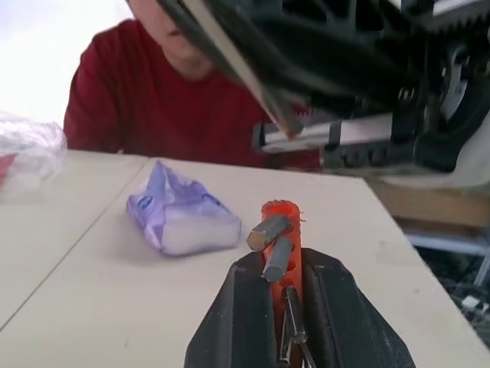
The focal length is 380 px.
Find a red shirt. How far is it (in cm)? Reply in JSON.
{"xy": [132, 103], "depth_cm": 75.7}
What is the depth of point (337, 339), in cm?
6.3
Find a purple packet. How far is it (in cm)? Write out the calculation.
Pixel: (181, 218)
Endpoints: (145, 190), (220, 248)
Size in the image = √((220 - 145)² + (248 - 190)²) = 95 px
Real size ≈ 9.9 cm
Depth = focal length × real size / size in the image = 380 × 9.9 / 95 = 39.6 cm
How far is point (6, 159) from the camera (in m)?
0.499
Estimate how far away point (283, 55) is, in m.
0.082
